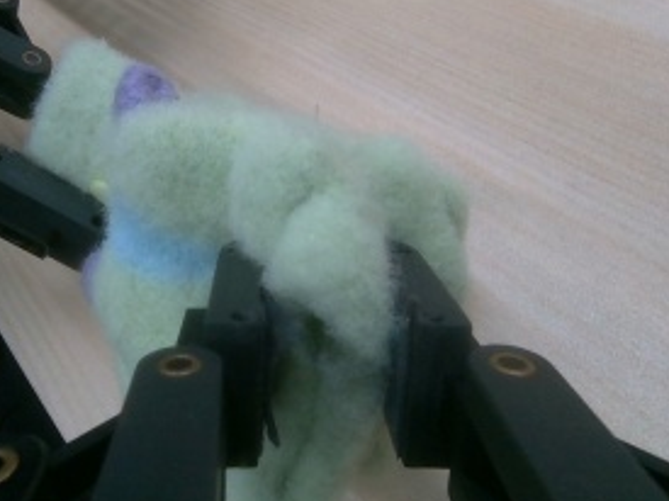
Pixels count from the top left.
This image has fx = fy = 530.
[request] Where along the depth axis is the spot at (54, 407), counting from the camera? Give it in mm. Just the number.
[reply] 152
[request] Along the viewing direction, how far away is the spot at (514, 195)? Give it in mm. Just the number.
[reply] 143
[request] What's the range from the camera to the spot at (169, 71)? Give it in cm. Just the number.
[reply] 19.5
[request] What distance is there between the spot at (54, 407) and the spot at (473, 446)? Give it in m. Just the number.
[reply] 0.133
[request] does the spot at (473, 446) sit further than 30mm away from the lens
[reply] yes
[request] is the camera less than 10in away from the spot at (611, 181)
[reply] yes
